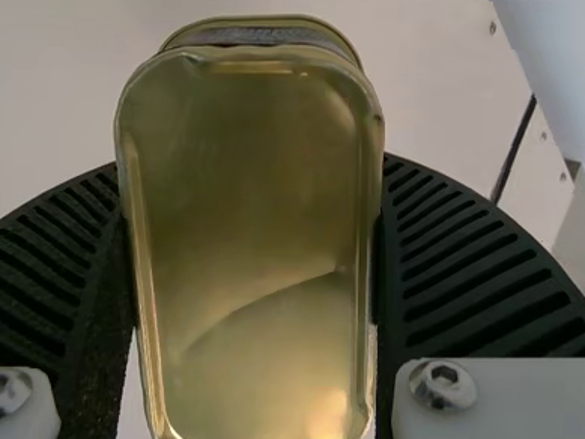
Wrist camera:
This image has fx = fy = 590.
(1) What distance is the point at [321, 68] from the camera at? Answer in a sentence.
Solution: The depth of the point at [321, 68] is 10.1 centimeters.
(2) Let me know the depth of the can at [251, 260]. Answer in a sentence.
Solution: Relative to the camera, the can at [251, 260] sits at a depth of 11.3 centimeters.
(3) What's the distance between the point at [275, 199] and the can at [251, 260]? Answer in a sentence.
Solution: The distance of the point at [275, 199] from the can at [251, 260] is about 1.3 centimeters.
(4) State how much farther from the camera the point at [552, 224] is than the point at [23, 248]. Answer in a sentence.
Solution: Behind the point at [23, 248], at a greater camera distance, sits the point at [552, 224], by 87.3 centimeters.
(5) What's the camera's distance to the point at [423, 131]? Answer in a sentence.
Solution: The point at [423, 131] is at a depth of 58.8 centimeters.
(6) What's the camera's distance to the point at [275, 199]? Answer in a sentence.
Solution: The picture puts the point at [275, 199] at a depth of 10.9 centimeters.
